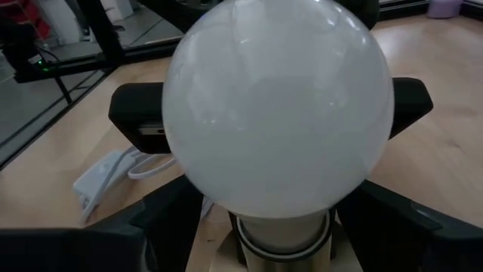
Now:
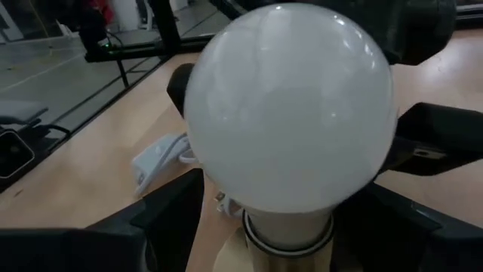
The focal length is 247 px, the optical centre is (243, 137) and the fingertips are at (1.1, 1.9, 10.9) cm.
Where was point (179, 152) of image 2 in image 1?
[127, 168]
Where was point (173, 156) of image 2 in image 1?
[119, 173]
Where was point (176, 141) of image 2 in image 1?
[122, 157]
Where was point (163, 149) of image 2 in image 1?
[107, 168]
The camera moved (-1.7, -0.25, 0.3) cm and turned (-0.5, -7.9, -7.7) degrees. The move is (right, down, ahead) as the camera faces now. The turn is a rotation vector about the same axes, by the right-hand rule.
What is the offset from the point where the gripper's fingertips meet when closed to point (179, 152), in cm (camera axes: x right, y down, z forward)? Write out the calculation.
Match in image 1: (127, 168)
Lens distortion: small, but there's too little parallax to triangulate reliably
Estimated depth ≈ 27.0 cm
Right of the camera = (x − centre x) × depth ÷ focal length = (179 − 243) × 27.0 ÷ 247 = -7.0 cm
Down from the camera = (y − centre y) × depth ÷ focal length = (152 − 137) × 27.0 ÷ 247 = 1.6 cm
From the fingertips = (right, down, depth) − fingertips = (-7.0, 1.6, 27.0) − (1.1, 1.9, 10.9) = (-8.1, -0.3, 16.1) cm
Is that point where the fingertips would close? no
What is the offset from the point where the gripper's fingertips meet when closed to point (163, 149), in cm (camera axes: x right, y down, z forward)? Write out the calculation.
Match in image 1: (107, 168)
Lens distortion: small, but there's too little parallax to triangulate reliably
Estimated depth ≈ 25.3 cm
Right of the camera = (x − centre x) × depth ÷ focal length = (163 − 243) × 25.3 ÷ 247 = -8.2 cm
Down from the camera = (y − centre y) × depth ÷ focal length = (149 − 137) × 25.3 ÷ 247 = 1.2 cm
From the fingertips = (right, down, depth) − fingertips = (-8.2, 1.2, 25.3) − (1.1, 1.9, 10.9) = (-9.3, -0.7, 14.4) cm
Is that point where the fingertips would close? no
